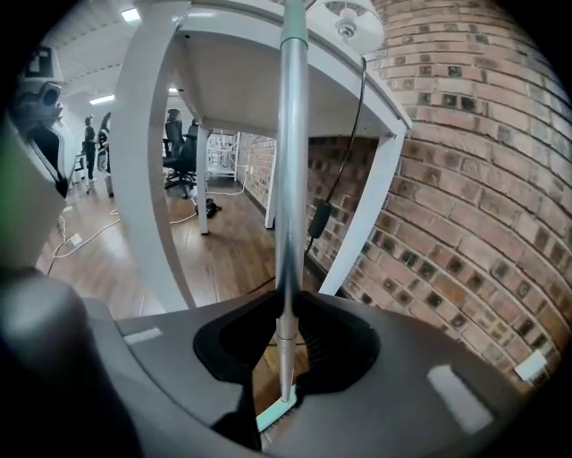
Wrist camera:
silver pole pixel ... x=290, y=171
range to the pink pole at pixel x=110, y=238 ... Not found.
